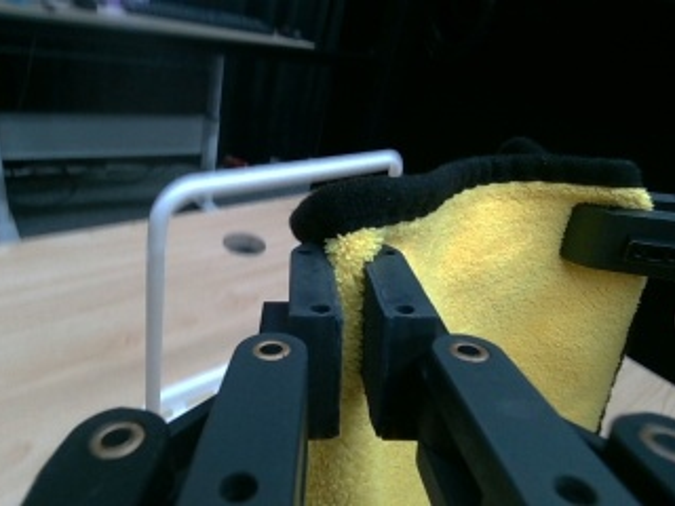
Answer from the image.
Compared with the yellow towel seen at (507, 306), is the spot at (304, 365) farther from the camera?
no
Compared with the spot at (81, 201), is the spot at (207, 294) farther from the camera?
no
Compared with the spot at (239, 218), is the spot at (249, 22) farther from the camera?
yes
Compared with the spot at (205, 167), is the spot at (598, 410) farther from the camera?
no
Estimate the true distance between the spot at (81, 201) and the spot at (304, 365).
The distance of the spot at (81, 201) from the spot at (304, 365) is about 194.1 cm.
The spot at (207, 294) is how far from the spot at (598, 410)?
The direct distance between the spot at (598, 410) and the spot at (207, 294) works out to 32.5 cm.
